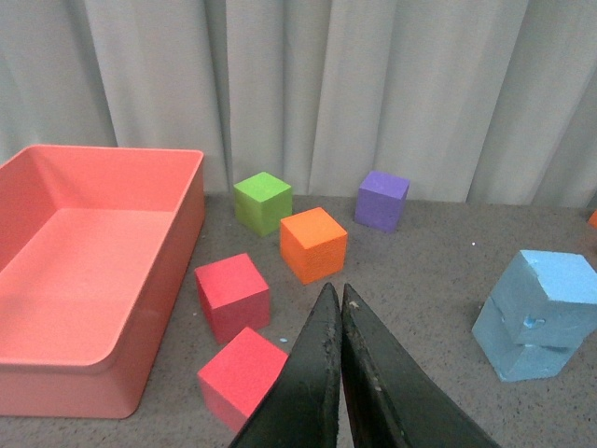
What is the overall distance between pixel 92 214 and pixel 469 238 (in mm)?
563

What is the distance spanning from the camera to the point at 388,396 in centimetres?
6.3

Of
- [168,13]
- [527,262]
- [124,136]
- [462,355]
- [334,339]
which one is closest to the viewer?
[334,339]

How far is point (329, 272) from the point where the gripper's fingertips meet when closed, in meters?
0.372

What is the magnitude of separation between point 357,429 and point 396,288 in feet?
1.302

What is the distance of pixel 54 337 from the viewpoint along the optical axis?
0.385m

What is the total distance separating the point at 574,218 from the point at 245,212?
1.750 feet

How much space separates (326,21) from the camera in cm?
48.3

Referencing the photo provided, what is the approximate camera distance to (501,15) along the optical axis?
45.5cm

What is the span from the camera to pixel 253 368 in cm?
29.6

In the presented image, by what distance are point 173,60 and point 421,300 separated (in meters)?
0.447

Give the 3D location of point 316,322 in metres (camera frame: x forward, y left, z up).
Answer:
(0.081, -0.004, -0.020)

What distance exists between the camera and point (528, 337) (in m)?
0.318

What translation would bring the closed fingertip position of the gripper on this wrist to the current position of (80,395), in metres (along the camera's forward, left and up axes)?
(0.180, 0.176, -0.108)

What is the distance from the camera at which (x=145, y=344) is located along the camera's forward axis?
330 mm

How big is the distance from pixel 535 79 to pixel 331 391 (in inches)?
23.85

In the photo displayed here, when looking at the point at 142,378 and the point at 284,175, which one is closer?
the point at 142,378

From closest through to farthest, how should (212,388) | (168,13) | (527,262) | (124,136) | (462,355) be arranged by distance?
(212,388)
(527,262)
(462,355)
(168,13)
(124,136)

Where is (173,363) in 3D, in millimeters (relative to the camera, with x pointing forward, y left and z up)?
(363, 121, -131)

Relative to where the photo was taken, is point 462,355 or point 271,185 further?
point 271,185

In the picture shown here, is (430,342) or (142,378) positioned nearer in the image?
(142,378)

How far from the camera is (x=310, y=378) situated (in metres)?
0.066

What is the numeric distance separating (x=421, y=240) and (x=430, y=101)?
19.9 cm

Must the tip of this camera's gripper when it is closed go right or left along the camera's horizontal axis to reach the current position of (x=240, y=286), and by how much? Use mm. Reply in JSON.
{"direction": "left", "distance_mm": 67}

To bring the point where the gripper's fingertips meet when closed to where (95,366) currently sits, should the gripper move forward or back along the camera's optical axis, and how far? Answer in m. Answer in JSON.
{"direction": "forward", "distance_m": 0.150}

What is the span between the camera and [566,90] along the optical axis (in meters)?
0.506

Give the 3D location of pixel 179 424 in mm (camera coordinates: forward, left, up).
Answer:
(316, 101, -166)
